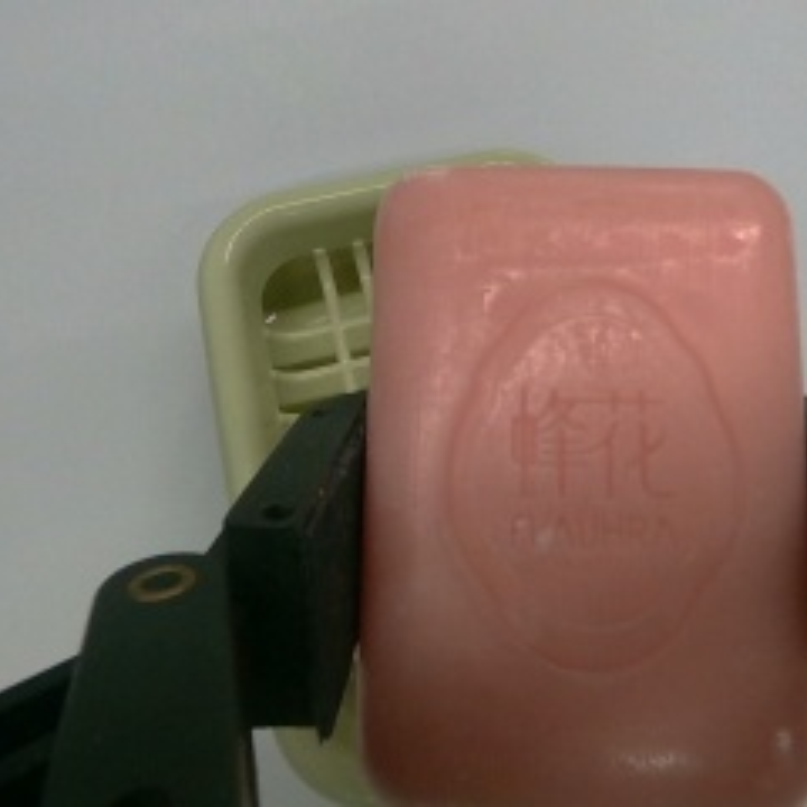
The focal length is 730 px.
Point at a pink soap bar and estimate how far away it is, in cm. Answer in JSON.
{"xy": [590, 610], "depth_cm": 7.8}
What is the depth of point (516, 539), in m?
0.079
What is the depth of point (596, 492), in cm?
7.9
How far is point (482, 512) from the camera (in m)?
0.079
